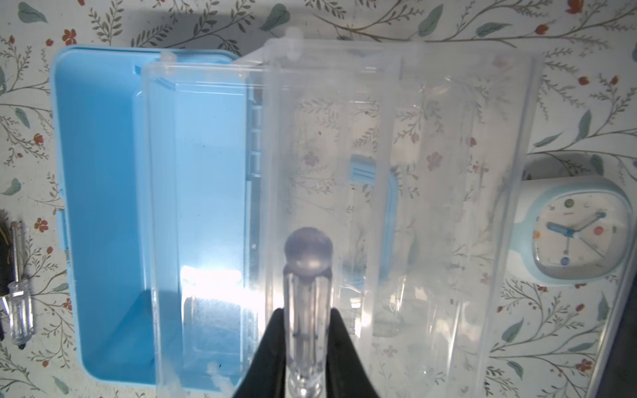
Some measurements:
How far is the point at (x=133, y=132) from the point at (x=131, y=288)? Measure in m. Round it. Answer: approximately 0.16 m
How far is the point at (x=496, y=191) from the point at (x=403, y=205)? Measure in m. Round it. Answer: approximately 0.09 m
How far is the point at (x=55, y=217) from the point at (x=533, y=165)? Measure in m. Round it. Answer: approximately 0.53 m
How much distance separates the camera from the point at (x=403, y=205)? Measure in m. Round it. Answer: approximately 0.24 m
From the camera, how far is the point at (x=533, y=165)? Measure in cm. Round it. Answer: approximately 23 cm
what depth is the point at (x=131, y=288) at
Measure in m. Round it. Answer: approximately 0.25 m
